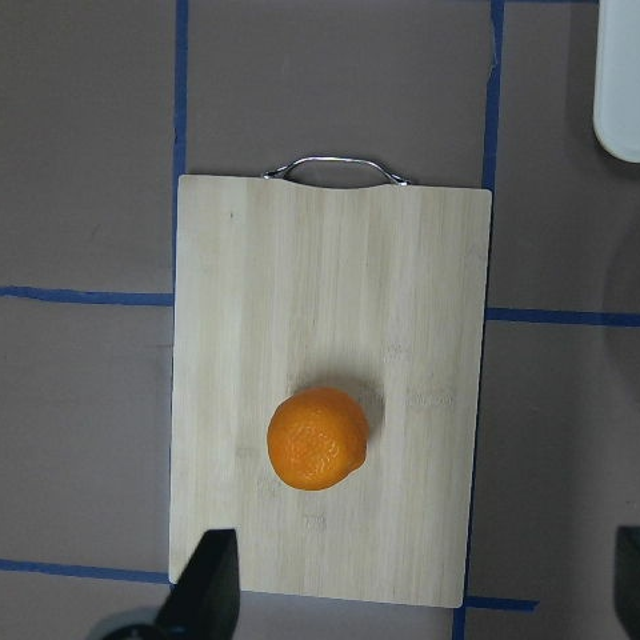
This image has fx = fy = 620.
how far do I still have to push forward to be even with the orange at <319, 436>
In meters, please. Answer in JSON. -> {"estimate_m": 0.255}
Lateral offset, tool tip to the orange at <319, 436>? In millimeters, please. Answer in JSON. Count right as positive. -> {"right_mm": -51}
